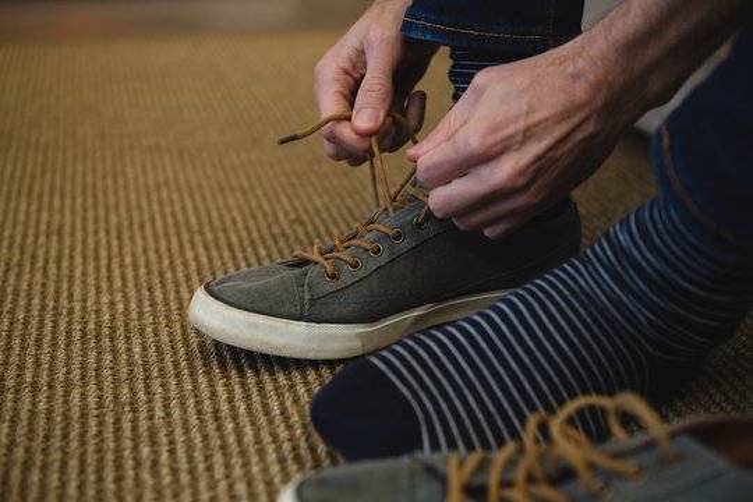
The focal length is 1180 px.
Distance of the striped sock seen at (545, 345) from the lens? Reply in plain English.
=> From where the picture was taken, the striped sock seen at (545, 345) is about 0.712m away.
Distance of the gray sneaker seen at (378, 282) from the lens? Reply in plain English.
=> From where the picture was taken, the gray sneaker seen at (378, 282) is about 0.813m away.
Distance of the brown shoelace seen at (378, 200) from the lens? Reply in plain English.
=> From where the picture was taken, the brown shoelace seen at (378, 200) is about 0.892m away.
